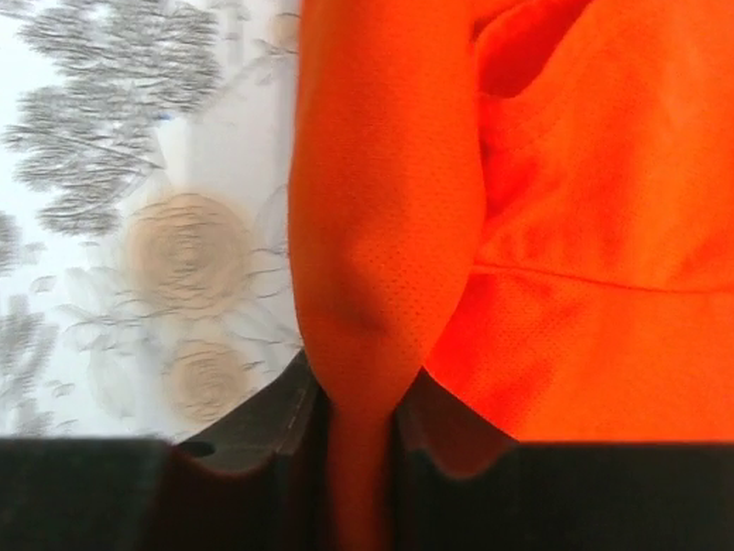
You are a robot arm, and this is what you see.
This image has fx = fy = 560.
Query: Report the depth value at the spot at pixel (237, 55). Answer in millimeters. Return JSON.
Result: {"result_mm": 174}
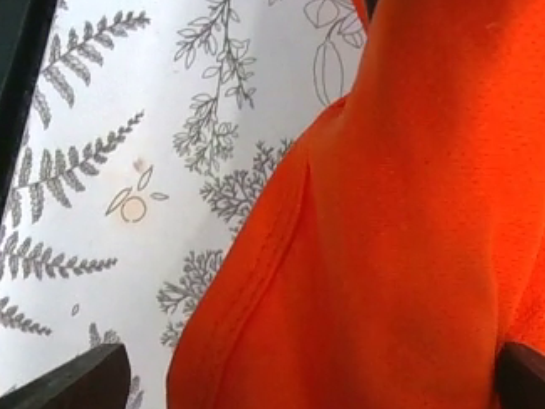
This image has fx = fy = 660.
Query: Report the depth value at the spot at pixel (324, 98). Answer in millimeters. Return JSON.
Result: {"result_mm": 191}
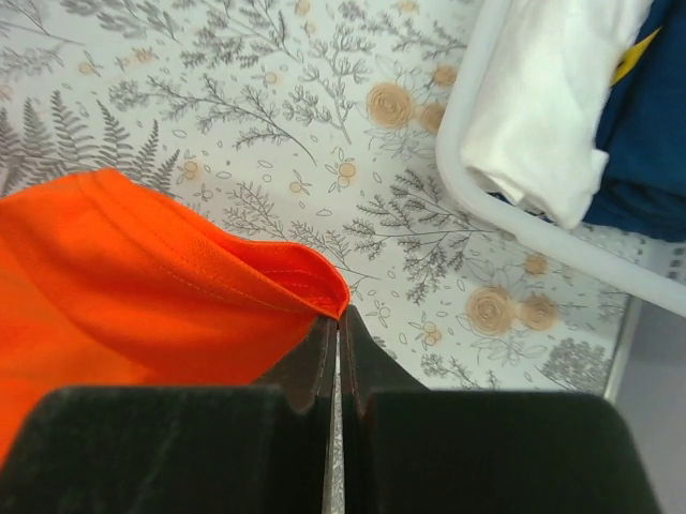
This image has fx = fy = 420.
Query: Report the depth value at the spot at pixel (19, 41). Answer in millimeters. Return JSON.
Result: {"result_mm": 304}
